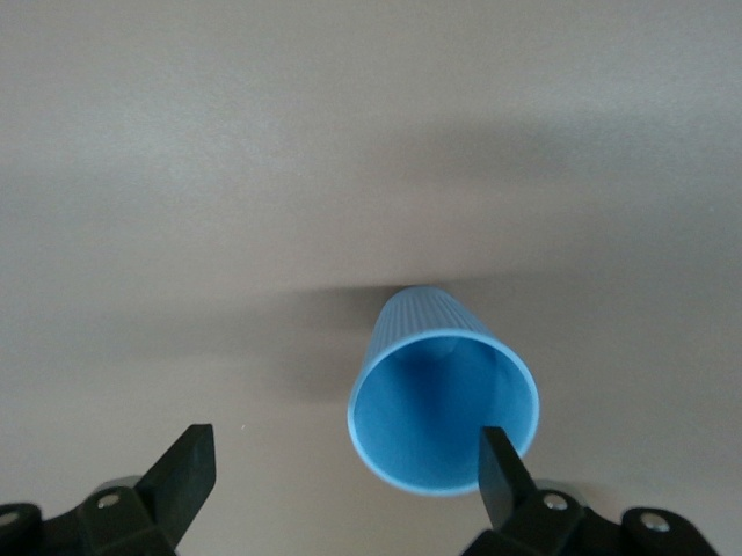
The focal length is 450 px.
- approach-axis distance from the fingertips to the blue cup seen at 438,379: 4.7 inches
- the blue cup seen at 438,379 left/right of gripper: right
